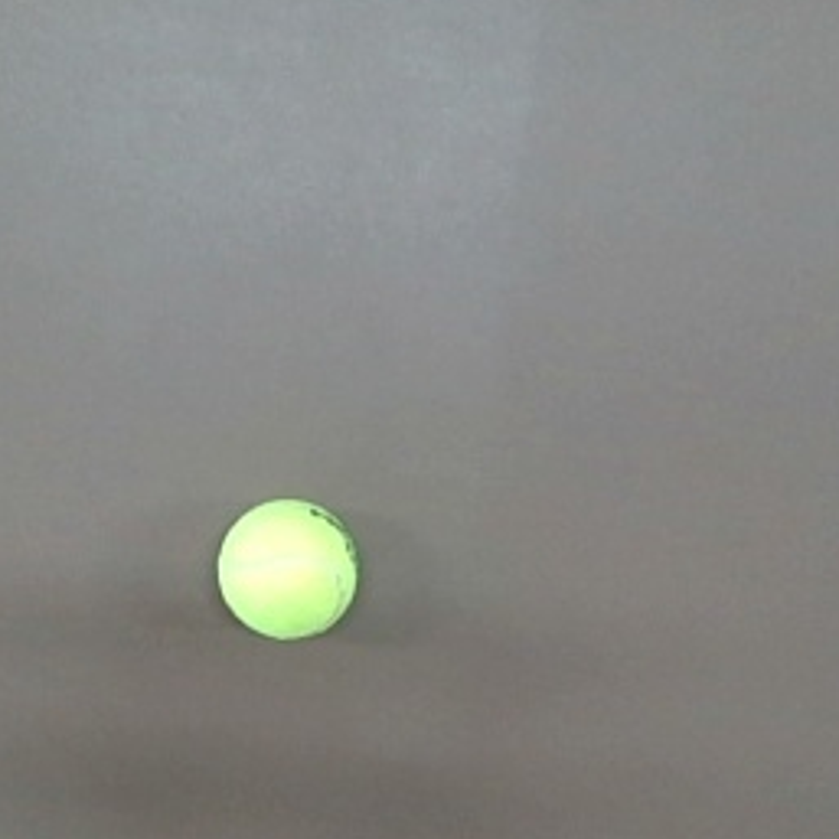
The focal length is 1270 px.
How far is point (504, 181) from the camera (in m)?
0.606
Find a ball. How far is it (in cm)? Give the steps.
Position in the image: (288, 572)
Opposite edges: (217, 571), (360, 571)
Size in the image = 360 - 217 = 143 px
True size ≈ 6.7 cm
Distance from the camera = focal length * true size / size in the image = 1270 * 6.7 / 143 = 59.5 cm
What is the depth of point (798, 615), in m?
0.648
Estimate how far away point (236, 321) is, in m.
0.612
